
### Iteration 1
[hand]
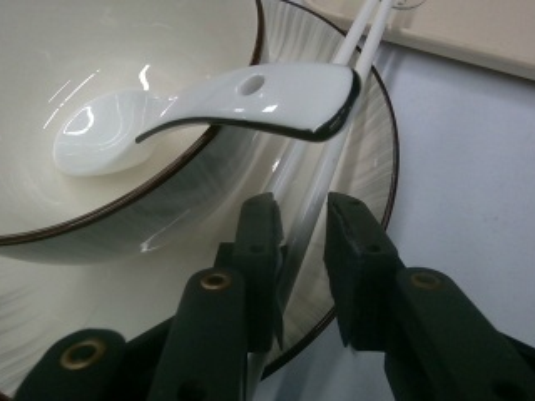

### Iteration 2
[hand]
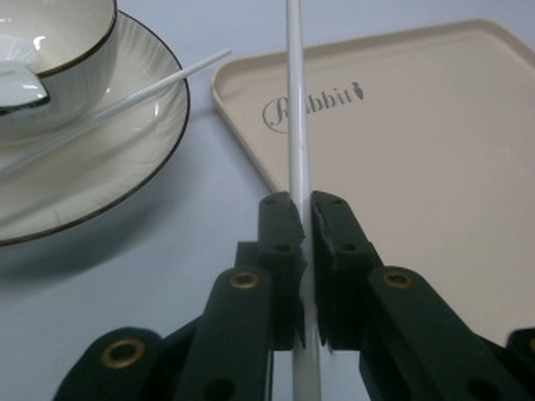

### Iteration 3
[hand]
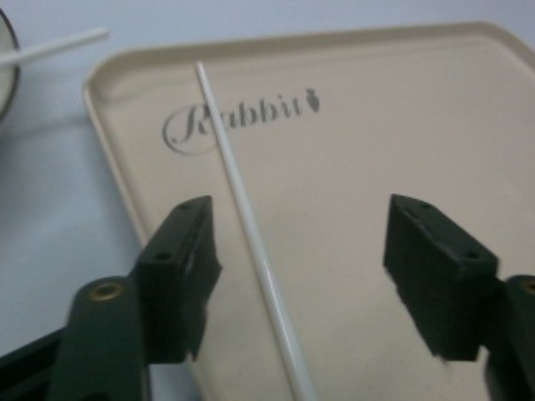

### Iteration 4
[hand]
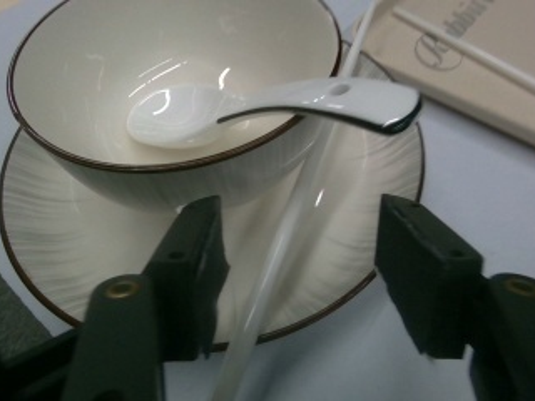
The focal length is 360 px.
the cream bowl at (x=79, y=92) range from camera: 14.6 centimetres
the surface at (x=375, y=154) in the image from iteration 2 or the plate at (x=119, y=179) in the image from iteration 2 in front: the plate at (x=119, y=179) in the image from iteration 2
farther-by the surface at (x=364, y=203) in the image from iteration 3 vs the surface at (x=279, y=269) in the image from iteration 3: 3.4 centimetres
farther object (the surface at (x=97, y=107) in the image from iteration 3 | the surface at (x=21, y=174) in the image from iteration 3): the surface at (x=97, y=107) in the image from iteration 3
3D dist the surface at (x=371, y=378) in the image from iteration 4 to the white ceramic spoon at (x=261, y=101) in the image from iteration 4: 10.8 centimetres
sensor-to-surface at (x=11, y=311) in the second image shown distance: 15.6 centimetres
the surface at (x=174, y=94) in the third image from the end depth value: 21.4 centimetres
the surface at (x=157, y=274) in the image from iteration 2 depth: 18.0 centimetres
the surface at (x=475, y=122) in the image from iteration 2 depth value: 31.7 centimetres
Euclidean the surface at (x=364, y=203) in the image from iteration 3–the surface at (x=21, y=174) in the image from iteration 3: 15.8 centimetres
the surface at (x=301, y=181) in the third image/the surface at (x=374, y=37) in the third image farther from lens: the surface at (x=374, y=37) in the third image
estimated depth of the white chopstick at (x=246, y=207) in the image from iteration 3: 16.7 centimetres
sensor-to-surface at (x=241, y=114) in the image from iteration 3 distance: 19.9 centimetres
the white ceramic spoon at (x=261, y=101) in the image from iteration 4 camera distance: 11.6 centimetres
